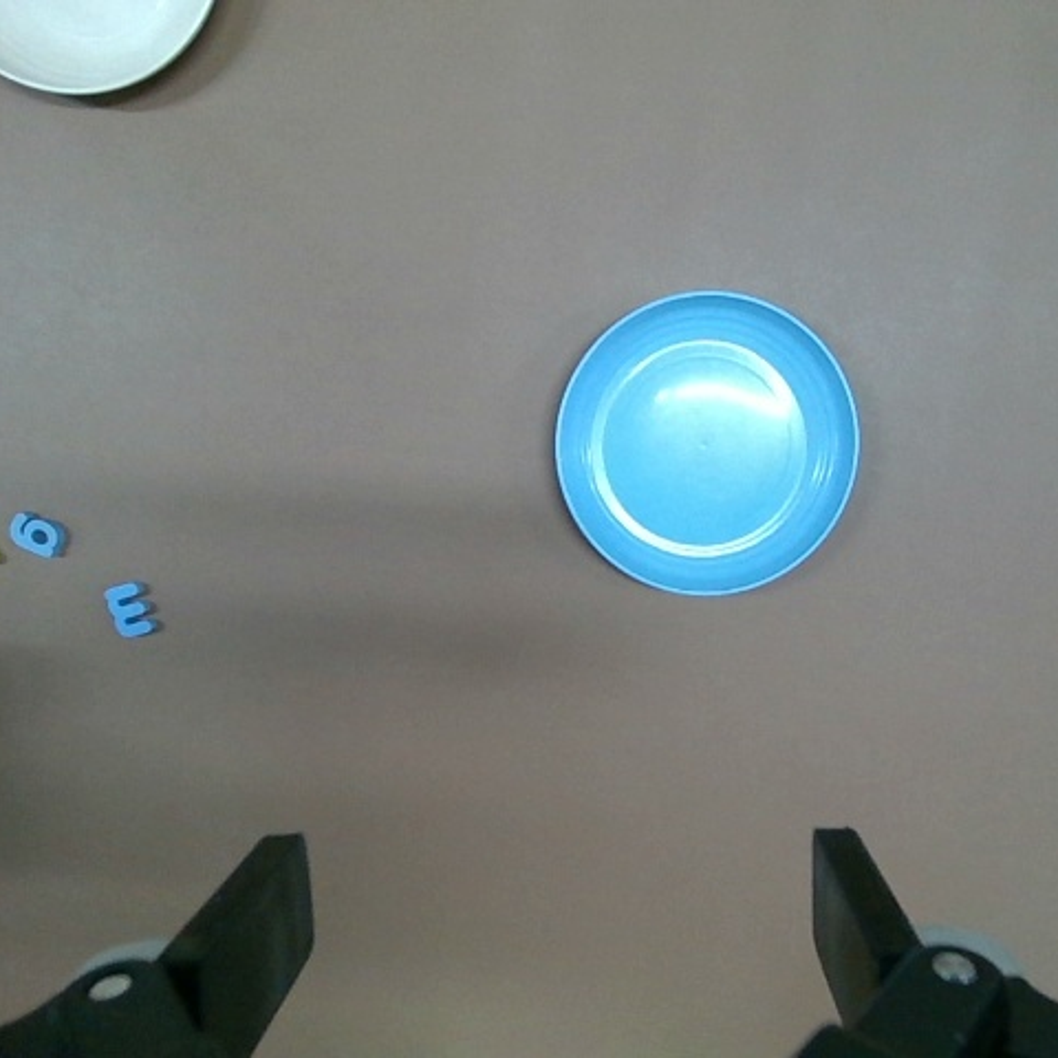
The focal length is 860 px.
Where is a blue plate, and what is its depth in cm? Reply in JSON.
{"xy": [706, 424], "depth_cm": 57.1}
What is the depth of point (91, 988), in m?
0.102
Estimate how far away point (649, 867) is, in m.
0.622
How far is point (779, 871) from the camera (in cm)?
62.2
